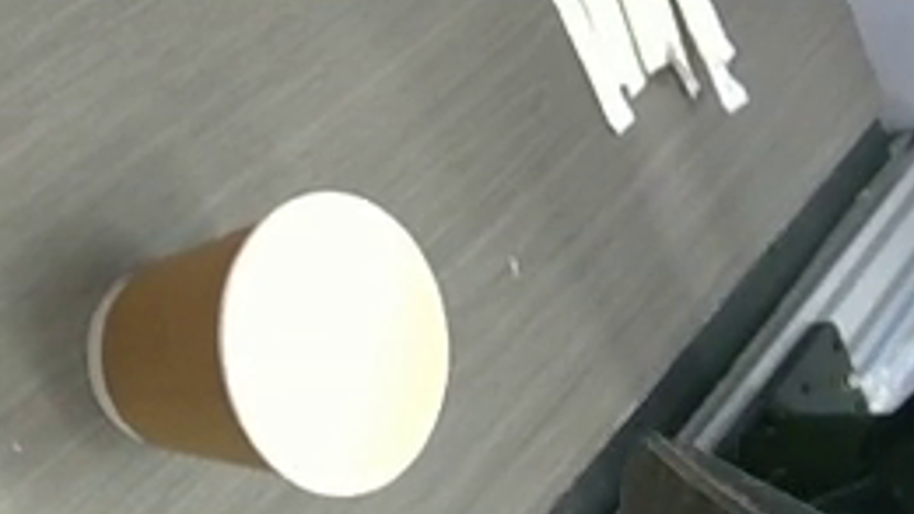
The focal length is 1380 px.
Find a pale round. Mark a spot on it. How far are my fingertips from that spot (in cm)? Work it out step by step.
Where the fingertips would meet: at (228, 459), depth ≈ 14.9 cm
Pale round: at (337, 326), depth ≈ 40.2 cm
Ahead = object depth - fingertip depth = 40.2 - 14.9 = 25.3 cm
Right of the fingertips ≈ 2.6 cm
Down from the fingertips ≈ -0.8 cm
Straight-line distance = sqrt(ahead^2 + right^2 + down^2) = sqrt(25.3^2 + 2.6^2 + (-0.8)^2) = 25.4 cm
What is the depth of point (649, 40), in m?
0.664
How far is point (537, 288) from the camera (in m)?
0.604
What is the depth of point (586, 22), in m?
0.637
